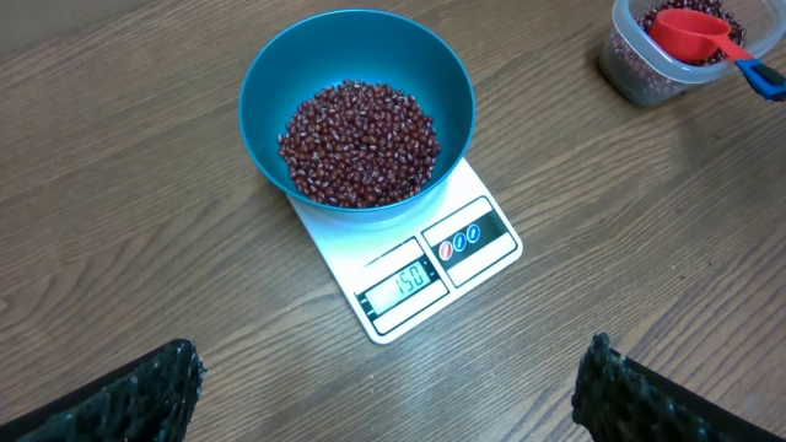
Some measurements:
Question: Whether the blue bowl located at column 366, row 44 is to the gripper's right. Answer yes or no.
Answer: No

Question: What vertical offset, in the gripper frame, lies between the red scoop located at column 689, row 32 and the gripper's approach axis? Tell me briefly.
Answer: 69 mm up relative to the gripper axis.

Question: How far is the blue bowl located at column 366, row 44 displaced vertically from the end effector's aim, in the end effector frame? Tell me briefly.
Answer: About 59 mm up.

